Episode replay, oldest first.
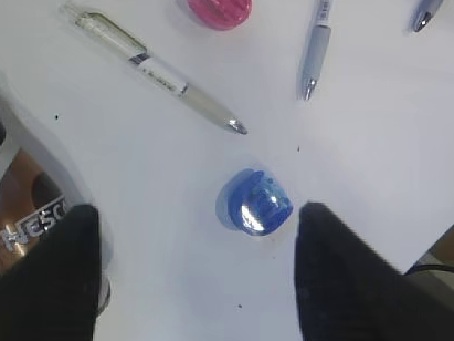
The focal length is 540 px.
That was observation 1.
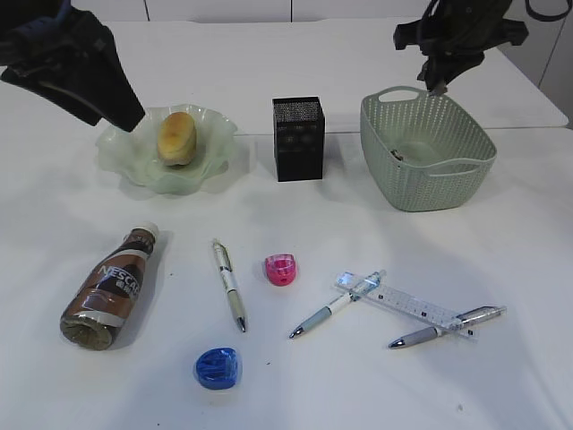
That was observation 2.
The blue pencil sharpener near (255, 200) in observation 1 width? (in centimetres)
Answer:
4.1
